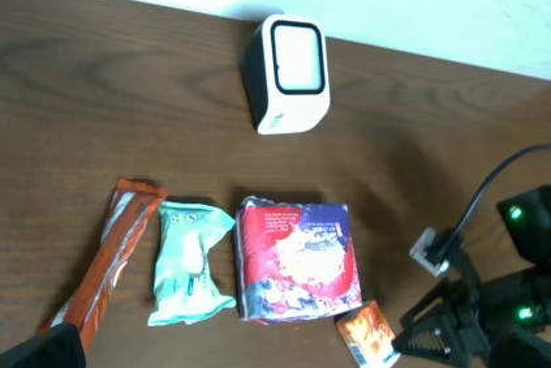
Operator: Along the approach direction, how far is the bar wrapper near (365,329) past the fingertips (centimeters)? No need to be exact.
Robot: 30 cm
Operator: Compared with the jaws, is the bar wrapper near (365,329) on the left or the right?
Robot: right
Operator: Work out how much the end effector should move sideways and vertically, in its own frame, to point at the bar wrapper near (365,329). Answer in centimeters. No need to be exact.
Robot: 9 cm to the right and 28 cm down
